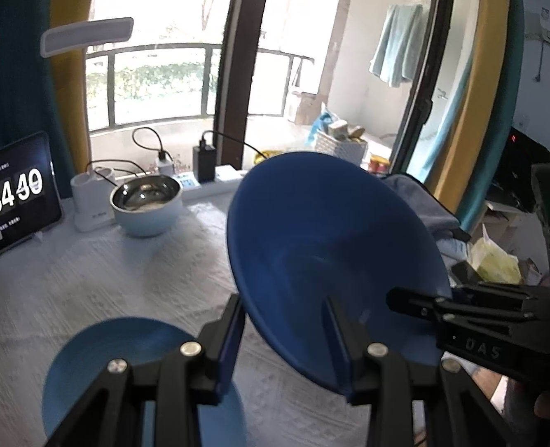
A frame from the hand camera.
the depth at the surface at (390, 114)? -> The depth is 1.945 m.
Identify whichever of the surface at (113, 253) and the surface at (352, 377) lies farther from the camera. -> The surface at (113, 253) is deeper.
Of the surface at (74, 147) and the surface at (404, 67), which lies nearer to the camera? -> The surface at (74, 147) is the nearer one.
Which is the more distant of the surface at (172, 371) and the surface at (143, 302)? -> Probably the surface at (143, 302).
The surface at (352, 377) is how far from the surface at (74, 147)? -> Around 0.539 m.
